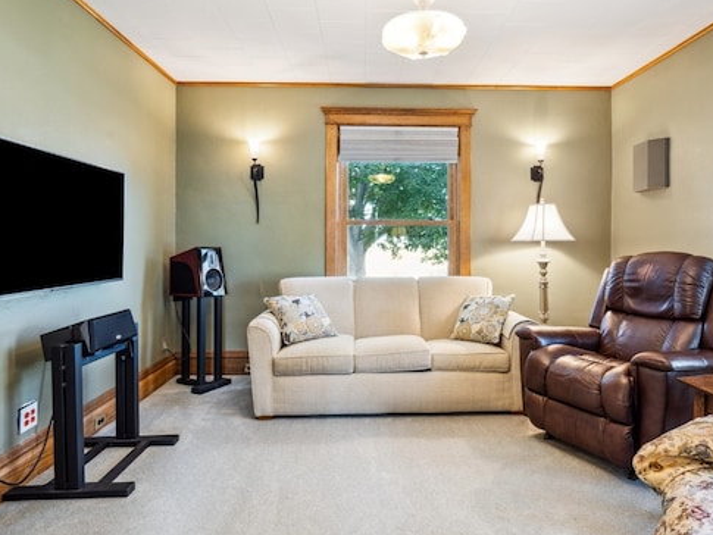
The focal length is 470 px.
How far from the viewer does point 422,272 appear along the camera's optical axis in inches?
170

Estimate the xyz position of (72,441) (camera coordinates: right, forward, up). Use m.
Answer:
(-1.29, 2.24, -0.79)

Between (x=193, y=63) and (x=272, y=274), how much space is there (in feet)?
5.94

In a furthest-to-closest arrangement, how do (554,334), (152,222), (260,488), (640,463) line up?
(152,222)
(554,334)
(260,488)
(640,463)

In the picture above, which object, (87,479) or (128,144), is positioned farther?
(128,144)

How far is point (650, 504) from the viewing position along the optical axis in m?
2.08

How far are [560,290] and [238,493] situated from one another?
3.19 metres

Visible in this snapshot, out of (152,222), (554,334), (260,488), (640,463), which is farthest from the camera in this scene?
(152,222)

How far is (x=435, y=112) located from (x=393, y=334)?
6.50 ft

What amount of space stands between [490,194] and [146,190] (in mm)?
2851

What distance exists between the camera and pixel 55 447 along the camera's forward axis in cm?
224

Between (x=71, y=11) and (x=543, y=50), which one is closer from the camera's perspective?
(x=71, y=11)

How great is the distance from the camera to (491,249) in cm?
422

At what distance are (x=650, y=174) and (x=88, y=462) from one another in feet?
13.5

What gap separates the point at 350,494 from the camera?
7.29 feet

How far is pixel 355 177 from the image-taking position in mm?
4297

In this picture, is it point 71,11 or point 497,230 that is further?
point 497,230

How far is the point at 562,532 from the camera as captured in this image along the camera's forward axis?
6.22ft

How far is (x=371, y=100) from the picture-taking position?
4.15m

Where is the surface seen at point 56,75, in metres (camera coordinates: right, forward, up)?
(-1.61, 2.58, 1.03)

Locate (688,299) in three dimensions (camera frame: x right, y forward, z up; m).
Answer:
(1.85, 2.57, -0.17)

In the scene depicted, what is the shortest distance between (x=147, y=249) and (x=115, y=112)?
1.04 meters

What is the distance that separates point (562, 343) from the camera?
293 centimetres
